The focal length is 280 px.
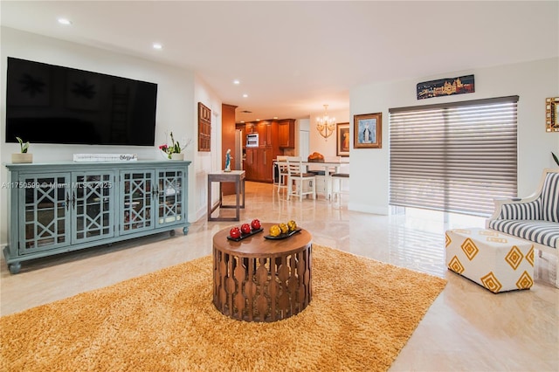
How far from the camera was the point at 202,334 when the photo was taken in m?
1.66

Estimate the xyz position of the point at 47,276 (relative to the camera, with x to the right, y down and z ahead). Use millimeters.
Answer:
(-2112, 823, 2537)

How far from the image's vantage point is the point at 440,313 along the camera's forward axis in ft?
6.29

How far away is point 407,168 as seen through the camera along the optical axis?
508 centimetres

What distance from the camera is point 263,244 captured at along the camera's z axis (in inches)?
75.2

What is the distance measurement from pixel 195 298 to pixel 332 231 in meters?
2.44

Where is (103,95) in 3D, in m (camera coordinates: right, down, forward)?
(-2.15, -1.10, 3.40)

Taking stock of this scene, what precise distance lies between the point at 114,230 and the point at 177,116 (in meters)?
1.96

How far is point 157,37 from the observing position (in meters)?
3.20

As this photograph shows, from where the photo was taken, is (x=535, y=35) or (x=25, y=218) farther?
(x=535, y=35)

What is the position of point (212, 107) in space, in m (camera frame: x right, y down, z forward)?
(-1.42, -1.67, 5.94)

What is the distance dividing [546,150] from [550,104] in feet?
2.02

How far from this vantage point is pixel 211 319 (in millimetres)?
1811

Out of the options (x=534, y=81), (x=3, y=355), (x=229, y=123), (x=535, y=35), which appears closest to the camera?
(x=3, y=355)

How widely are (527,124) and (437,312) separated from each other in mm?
3549

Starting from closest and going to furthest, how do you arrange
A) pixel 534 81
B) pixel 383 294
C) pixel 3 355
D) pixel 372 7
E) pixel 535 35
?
1. pixel 3 355
2. pixel 383 294
3. pixel 372 7
4. pixel 535 35
5. pixel 534 81

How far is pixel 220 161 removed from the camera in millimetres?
6938

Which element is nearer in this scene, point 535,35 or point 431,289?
point 431,289

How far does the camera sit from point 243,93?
593 centimetres

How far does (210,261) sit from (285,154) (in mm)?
7917

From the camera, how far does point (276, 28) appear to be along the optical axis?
292 cm

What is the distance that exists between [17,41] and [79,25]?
77 cm

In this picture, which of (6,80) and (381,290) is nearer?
(381,290)
